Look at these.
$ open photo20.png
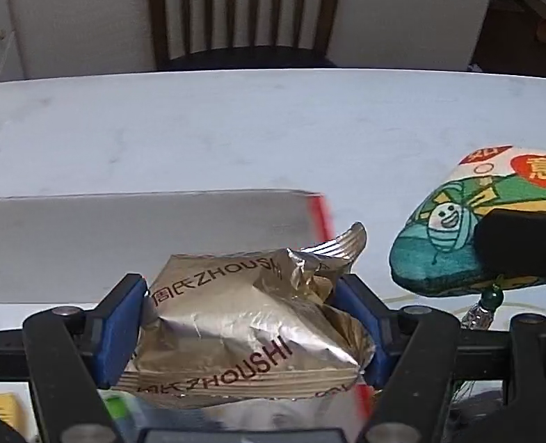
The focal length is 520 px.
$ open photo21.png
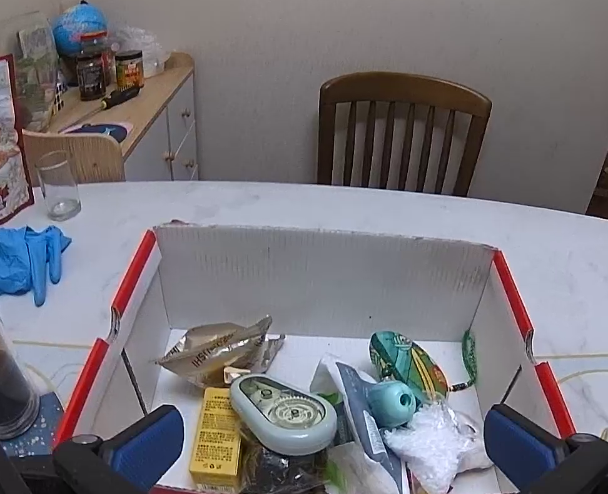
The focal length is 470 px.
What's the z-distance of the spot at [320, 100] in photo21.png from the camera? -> 1115 millimeters.
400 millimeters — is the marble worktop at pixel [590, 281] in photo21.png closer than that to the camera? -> No.
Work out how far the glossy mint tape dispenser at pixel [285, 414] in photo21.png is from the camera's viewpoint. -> 279 millimeters.
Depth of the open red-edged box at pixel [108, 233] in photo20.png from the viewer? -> 314 millimeters.
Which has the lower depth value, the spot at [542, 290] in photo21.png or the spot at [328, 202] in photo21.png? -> The spot at [542, 290] in photo21.png.
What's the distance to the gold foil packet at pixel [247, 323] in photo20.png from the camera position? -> 135 millimeters.
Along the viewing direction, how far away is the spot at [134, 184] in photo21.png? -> 642 millimeters.
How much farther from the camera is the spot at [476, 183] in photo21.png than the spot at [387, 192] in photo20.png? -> 894 millimeters.
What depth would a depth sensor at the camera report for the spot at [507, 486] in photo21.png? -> 287 millimeters.
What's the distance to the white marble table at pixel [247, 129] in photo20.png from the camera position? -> 508 millimeters.
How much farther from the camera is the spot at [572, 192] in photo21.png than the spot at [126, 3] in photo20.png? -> 269 millimeters.
